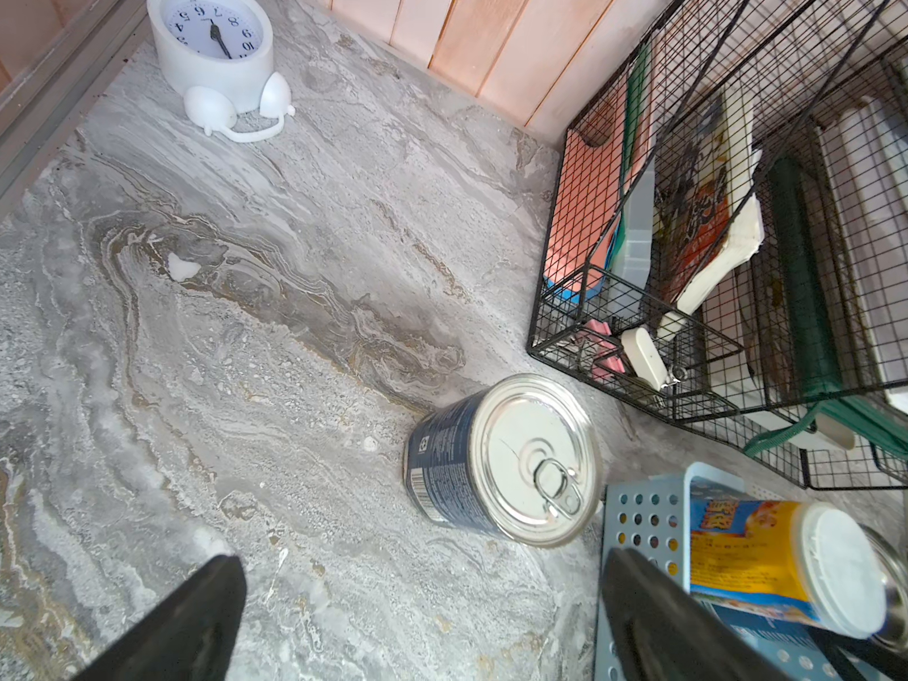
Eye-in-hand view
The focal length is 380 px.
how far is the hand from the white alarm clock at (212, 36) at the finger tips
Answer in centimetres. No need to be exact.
Approximately 38 cm.
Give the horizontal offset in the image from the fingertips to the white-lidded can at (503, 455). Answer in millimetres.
Right by 42 mm.
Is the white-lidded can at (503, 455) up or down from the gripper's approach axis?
Down.
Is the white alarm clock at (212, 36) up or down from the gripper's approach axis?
Up.
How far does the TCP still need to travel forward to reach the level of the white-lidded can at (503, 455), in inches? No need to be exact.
Approximately 4 in.
